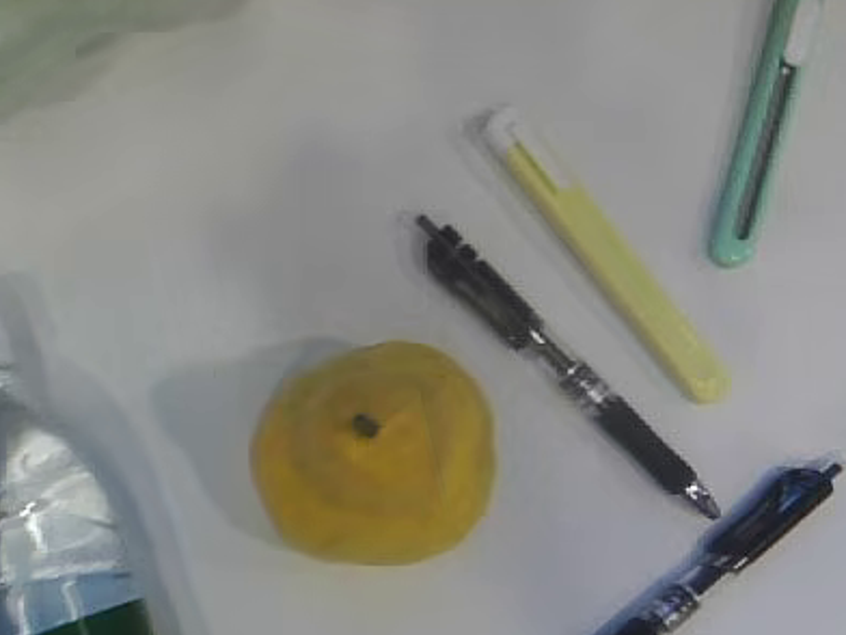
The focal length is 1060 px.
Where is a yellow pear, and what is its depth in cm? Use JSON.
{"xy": [372, 450], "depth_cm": 26.7}
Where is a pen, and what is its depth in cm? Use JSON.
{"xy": [458, 266], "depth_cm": 36.1}
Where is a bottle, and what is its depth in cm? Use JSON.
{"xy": [11, 536], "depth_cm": 28.3}
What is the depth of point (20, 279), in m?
0.345
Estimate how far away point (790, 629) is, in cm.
36.9
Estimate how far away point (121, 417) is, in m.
0.343
